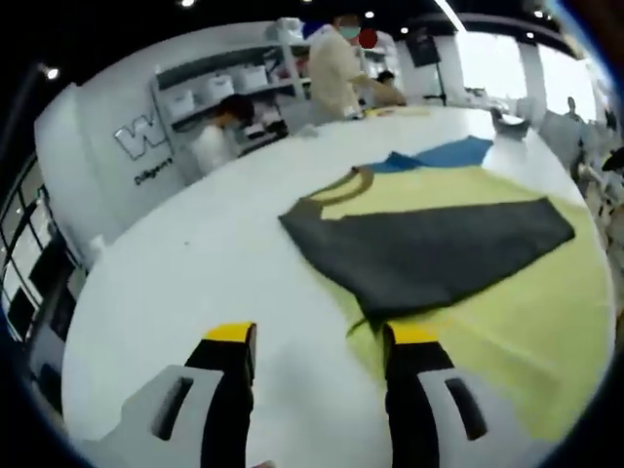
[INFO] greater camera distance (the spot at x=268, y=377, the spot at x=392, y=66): The spot at x=392, y=66.
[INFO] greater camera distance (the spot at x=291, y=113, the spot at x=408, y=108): The spot at x=291, y=113.
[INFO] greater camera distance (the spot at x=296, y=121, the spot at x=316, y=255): The spot at x=296, y=121.
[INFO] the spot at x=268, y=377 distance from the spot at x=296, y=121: 8 feet.
